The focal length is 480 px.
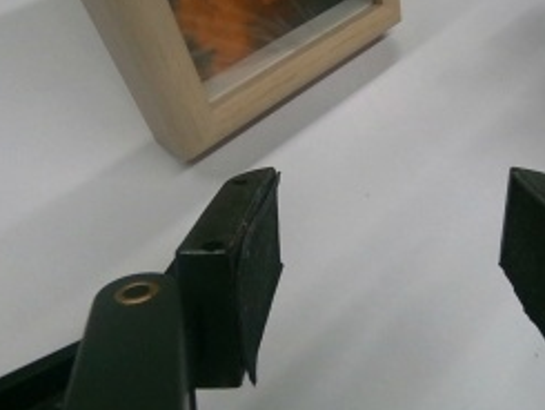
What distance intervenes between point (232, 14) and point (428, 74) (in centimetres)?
9.7

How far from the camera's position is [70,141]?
195 millimetres

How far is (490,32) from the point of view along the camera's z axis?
234mm

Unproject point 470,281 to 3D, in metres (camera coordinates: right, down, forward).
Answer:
(0.074, 0.029, 0.173)

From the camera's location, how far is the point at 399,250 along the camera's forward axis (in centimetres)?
17.8

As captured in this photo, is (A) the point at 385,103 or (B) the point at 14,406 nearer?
(B) the point at 14,406

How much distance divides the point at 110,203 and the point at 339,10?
0.404ft

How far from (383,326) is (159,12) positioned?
0.403 feet

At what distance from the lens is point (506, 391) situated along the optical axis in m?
0.155

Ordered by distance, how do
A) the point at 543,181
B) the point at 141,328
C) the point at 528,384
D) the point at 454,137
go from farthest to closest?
the point at 454,137 → the point at 528,384 → the point at 543,181 → the point at 141,328

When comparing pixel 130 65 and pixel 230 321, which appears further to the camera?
pixel 130 65

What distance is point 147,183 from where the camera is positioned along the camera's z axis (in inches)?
7.38

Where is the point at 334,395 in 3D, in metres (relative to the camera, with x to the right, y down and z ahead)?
(0.020, 0.060, 0.154)

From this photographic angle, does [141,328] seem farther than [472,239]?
No

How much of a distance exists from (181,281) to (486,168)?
16.4cm

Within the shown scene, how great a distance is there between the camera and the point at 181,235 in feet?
0.585

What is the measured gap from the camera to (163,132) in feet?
0.592

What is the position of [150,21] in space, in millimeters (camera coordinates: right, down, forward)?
(-35, -54, 146)

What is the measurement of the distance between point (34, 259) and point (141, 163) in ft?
0.157

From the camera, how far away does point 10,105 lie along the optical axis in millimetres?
201

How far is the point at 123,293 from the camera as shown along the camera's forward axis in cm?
7.2

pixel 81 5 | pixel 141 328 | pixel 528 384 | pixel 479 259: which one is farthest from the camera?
pixel 81 5

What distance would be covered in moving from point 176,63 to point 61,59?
83mm
